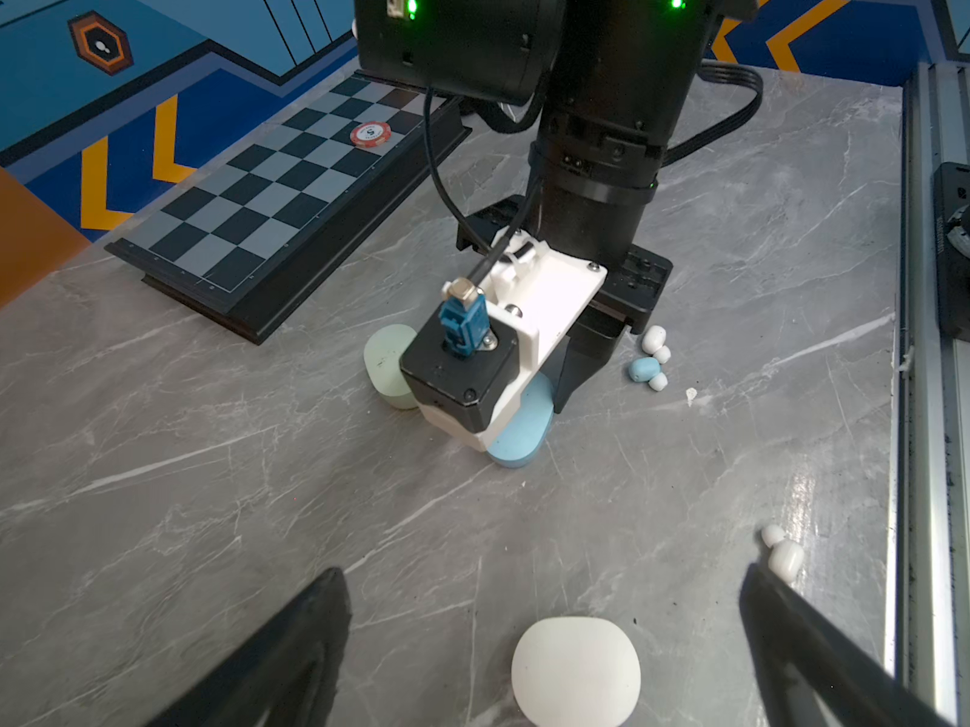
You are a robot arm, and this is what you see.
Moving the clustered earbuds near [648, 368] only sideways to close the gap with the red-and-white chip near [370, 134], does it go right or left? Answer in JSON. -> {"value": "left"}
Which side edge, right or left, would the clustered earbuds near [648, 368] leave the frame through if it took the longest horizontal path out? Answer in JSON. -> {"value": "left"}
